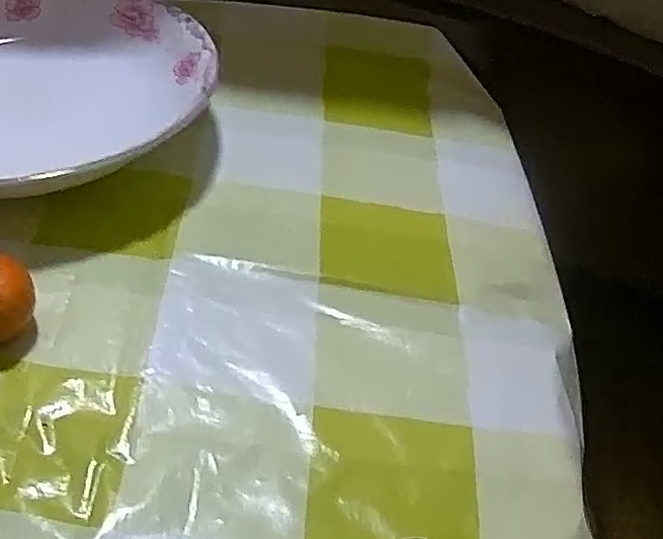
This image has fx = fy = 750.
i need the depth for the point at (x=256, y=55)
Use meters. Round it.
Approximately 0.39 m.
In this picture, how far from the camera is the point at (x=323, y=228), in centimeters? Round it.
Approximately 31 cm.
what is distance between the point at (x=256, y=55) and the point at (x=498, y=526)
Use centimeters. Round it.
Approximately 27 cm.
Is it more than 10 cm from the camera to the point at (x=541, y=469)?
Yes.
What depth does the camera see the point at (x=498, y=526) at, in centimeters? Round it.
Approximately 23 cm.
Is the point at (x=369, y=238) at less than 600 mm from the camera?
Yes.
